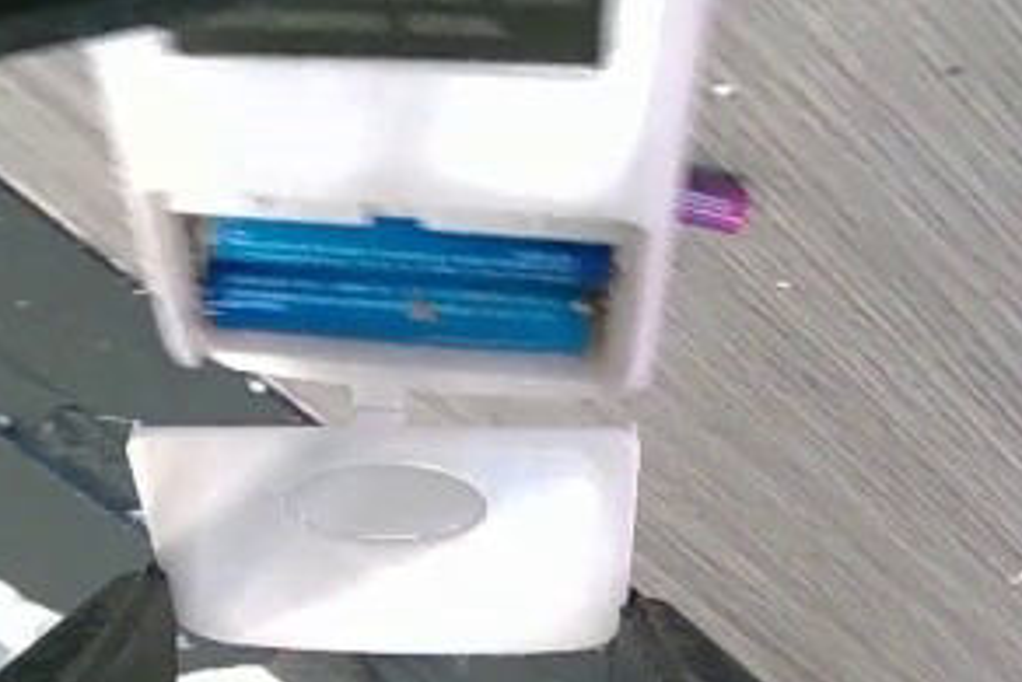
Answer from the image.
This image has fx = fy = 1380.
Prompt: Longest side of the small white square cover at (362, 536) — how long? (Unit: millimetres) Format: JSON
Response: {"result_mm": 51}

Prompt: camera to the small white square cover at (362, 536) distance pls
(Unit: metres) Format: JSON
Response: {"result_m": 0.145}

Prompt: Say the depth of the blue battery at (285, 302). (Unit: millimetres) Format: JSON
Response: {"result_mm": 143}

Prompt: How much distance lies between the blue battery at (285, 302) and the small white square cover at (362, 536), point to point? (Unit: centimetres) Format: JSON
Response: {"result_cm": 2.6}

